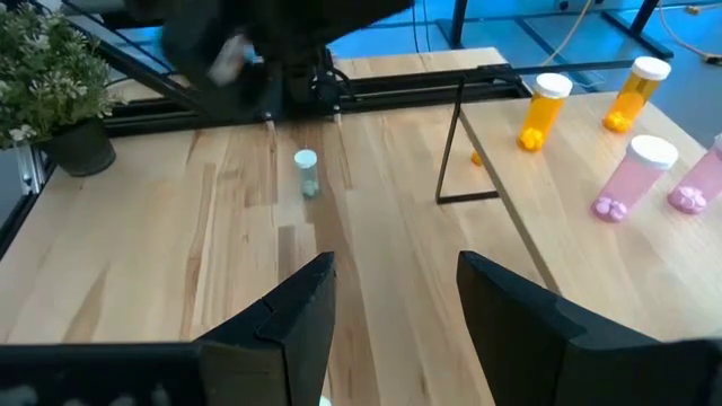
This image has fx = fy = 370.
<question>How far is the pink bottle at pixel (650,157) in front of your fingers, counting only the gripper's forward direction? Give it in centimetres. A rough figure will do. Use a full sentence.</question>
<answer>Along where the gripper points, the separation between its tips and the pink bottle at pixel (650,157) is 13 centimetres.</answer>
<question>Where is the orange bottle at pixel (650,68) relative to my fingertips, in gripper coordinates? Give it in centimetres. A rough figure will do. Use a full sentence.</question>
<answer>Using the gripper's own axes, the move from the fingertips to the orange bottle at pixel (650,68) is 22 centimetres to the right, 5 centimetres up and 22 centimetres forward.</answer>
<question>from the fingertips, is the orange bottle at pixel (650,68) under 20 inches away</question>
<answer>yes</answer>
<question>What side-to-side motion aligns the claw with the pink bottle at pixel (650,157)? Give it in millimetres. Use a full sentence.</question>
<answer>The horizontal offset in the image from the tool tip to the pink bottle at pixel (650,157) is 165 millimetres to the right.</answer>
